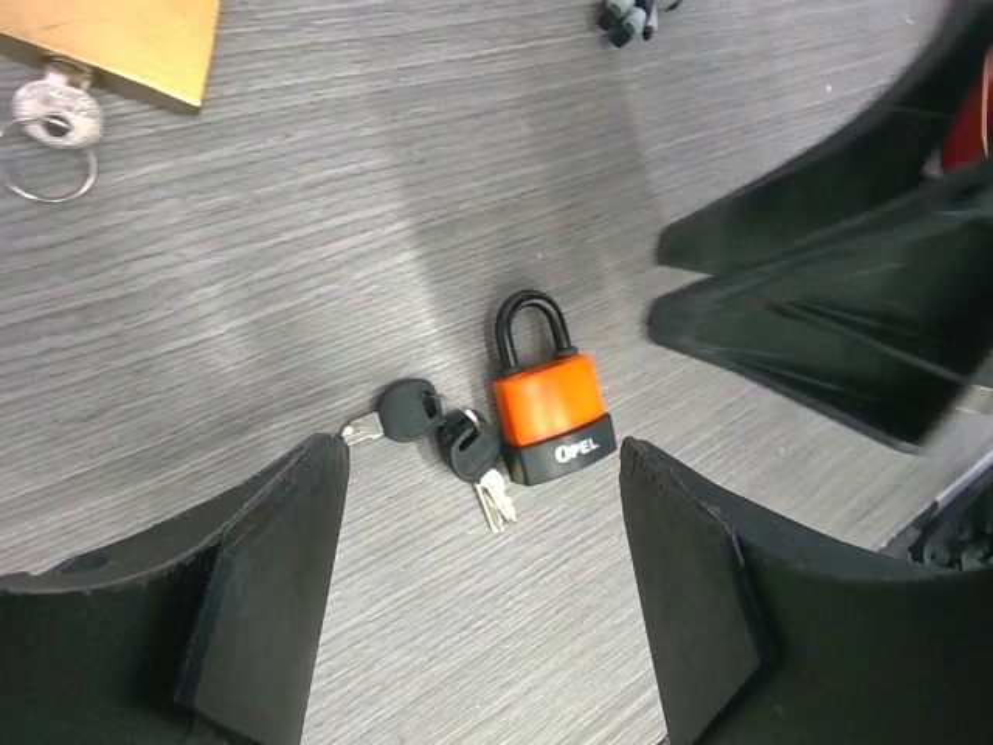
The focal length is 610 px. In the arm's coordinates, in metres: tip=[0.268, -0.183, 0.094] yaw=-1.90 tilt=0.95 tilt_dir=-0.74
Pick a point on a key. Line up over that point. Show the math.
Key: pixel (408, 412)
Where the gripper would land: (379, 420)
Offset right in the image ~ 0.011 m
Offset up in the image ~ 0.003 m
Image right, in the arm's axes = (cos(yaw), sin(yaw)) = (cos(-1.90), sin(-1.90)) = (-0.323, -0.946)
Image up, in the arm's axes = (-sin(yaw), cos(yaw)) = (0.946, -0.323)
Move = offset right * image right + offset up * image up = 0.011 * (-0.323, -0.946) + 0.003 * (0.946, -0.323) = (-0.001, -0.011) m
New position = tip + move = (0.268, -0.183) + (-0.001, -0.011) = (0.267, -0.194) m
Length of the move = sqrt((-0.001)**2 + (-0.011)**2) = 0.011 m
Already lined up (within 0.02 m)? 0.011 < 0.02, so yes
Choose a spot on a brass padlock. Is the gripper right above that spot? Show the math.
Brass padlock: pixel (146, 50)
Where the gripper would land: (379, 420)
Offset right in the image ~ -0.071 m
Offset up in the image ~ 0.107 m
Image right, in the arm's axes = (cos(yaw), sin(yaw)) = (cos(-1.90), sin(-1.90)) = (-0.323, -0.946)
Image up, in the arm's axes = (-sin(yaw), cos(yaw)) = (0.946, -0.323)
Move = offset right * image right + offset up * image up = -0.071 * (-0.323, -0.946) + 0.107 * (0.946, -0.323) = (0.124, 0.033) m
New position = tip + move = (0.268, -0.183) + (0.124, 0.033) = (0.392, -0.150) m
Length of the move = sqrt(0.124**2 + 0.033**2) = 0.128 m
Lined up (within 0.02 m)? 0.128 >= 0.02, so no
